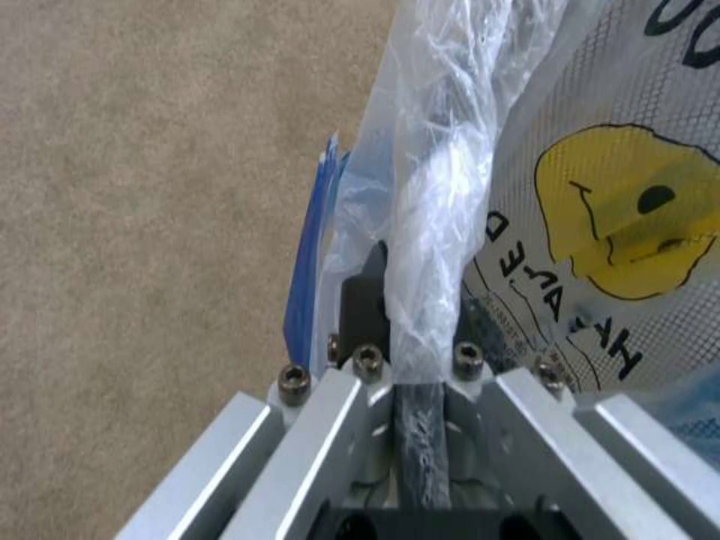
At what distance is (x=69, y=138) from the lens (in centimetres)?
44.6

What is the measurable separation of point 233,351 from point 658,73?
39.0cm

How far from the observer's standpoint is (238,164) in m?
0.477

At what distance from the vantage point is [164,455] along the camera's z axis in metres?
0.362

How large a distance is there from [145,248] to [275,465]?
1.383 feet

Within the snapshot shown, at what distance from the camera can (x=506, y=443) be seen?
3.34 inches

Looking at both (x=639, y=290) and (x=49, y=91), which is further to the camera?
(x=49, y=91)

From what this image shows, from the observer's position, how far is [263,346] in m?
0.415

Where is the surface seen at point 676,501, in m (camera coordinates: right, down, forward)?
(0.056, 0.030, 0.066)

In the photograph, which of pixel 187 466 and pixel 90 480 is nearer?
pixel 187 466

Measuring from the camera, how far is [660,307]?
204 mm

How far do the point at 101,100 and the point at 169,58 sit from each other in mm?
98

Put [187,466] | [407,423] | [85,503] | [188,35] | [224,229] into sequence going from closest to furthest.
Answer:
[187,466]
[407,423]
[85,503]
[224,229]
[188,35]

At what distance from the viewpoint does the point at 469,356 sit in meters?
0.103

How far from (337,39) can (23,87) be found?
42.1cm

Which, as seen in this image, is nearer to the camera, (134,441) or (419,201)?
(419,201)

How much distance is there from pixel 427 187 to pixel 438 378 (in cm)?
4.0

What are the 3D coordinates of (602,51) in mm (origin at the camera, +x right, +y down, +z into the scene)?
(117, -81, 178)

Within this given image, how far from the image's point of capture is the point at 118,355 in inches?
14.93

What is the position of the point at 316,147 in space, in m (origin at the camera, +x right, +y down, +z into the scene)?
(-0.063, -0.132, 0.510)

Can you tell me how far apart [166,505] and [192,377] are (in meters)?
0.358

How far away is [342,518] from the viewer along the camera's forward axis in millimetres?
65

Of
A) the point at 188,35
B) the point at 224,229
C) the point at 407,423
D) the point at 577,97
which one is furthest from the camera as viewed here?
the point at 188,35
